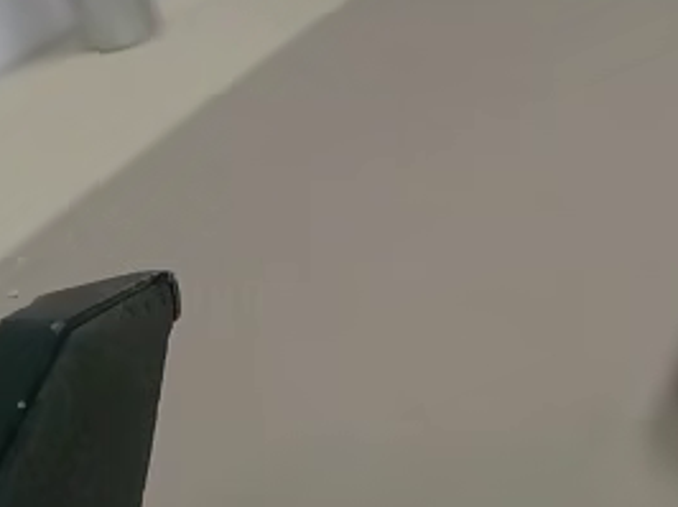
**Question:** How far away from the viewer does pixel (70, 253) sit, in m?
**Answer:** 0.515 metres

**Question:** Report the depth value at pixel (44, 342). Report lengths in m.
**Answer:** 0.077 metres

**Question:** How far is pixel (44, 342) located from pixel (57, 436), in m?
**Answer:** 0.008 metres

**Question:** Estimate the distance that separates pixel (70, 253) and pixel (36, 335). Report lengths in m.
**Answer:** 0.450 metres

**Question:** How far is pixel (36, 335) from me, looking through this camera, in m?
**Answer:** 0.079 metres

**Question:** What distance separates pixel (57, 436) from the camera, in m?
**Answer:** 0.074 metres

